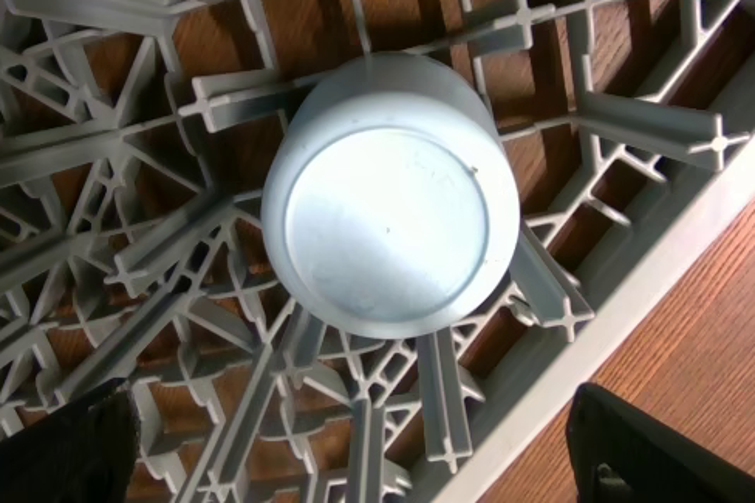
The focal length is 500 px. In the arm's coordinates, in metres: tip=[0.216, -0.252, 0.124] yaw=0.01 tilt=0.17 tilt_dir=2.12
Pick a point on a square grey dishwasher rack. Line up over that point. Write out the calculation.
Square grey dishwasher rack: pixel (37, 262)
Spot straight below the gripper: (355, 333)
Gap right in the picture ≈ -0.135 m
Gap up in the picture ≈ -0.014 m, after correcting for the viewing angle (in raw pixels, the point is above the landing spot)
Picture right, in the arm's axes = (cos(yaw), sin(yaw)) = (cos(0.01), sin(0.01)) = (1.000, 0.010)
Picture up, in the arm's axes = (-sin(yaw), cos(yaw)) = (-0.010, 1.000)
Move = gap right * picture right + gap up * picture up = -0.135 * (1.000, 0.010) + (-0.014) * (-0.010, 1.000) = (-0.135, -0.015) m
New position = tip + move = (0.216, -0.252) + (-0.135, -0.015) = (0.081, -0.267) m
Distance to move = sqrt((-0.135)^2 + (-0.015)^2) = 0.136 m
Lined up already (within 0.02 m)? 0.136 >= 0.02, so no
